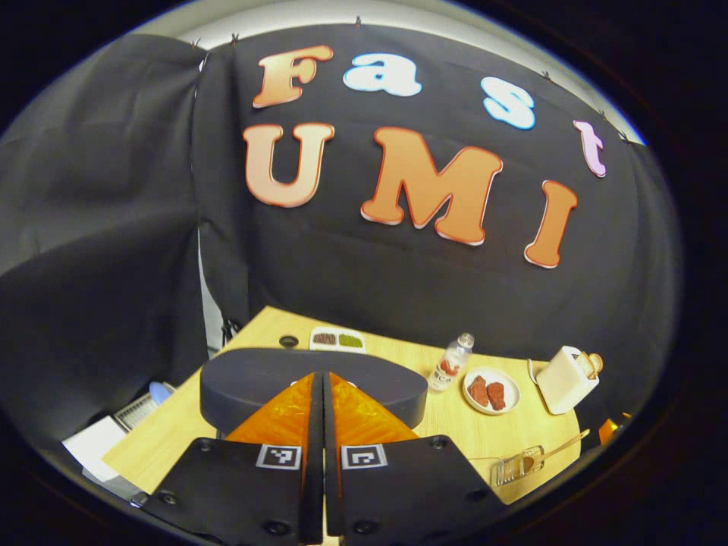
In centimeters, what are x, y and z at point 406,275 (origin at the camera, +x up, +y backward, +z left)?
(-0.9, -72.3, -13.0)

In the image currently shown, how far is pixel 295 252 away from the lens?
775 millimetres

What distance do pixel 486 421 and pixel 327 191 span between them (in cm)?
84.0

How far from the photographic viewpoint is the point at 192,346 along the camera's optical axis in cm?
90.0

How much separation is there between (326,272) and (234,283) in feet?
1.515

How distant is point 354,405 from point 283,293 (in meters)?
0.819

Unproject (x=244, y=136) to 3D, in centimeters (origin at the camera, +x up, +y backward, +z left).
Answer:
(53.7, -62.3, 37.5)

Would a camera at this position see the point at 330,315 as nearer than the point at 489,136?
No

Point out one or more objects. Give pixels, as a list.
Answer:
- lid [255,383]

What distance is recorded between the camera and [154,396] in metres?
0.604

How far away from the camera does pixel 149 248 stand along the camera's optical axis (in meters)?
0.560

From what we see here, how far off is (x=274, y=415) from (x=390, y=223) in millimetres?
637

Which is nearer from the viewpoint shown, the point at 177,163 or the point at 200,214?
the point at 177,163

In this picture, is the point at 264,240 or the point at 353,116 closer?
the point at 353,116

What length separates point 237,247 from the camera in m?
0.867

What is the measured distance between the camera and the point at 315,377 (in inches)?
5.24

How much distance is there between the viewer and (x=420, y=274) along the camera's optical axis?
0.711 m

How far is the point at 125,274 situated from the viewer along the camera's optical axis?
47.4 cm
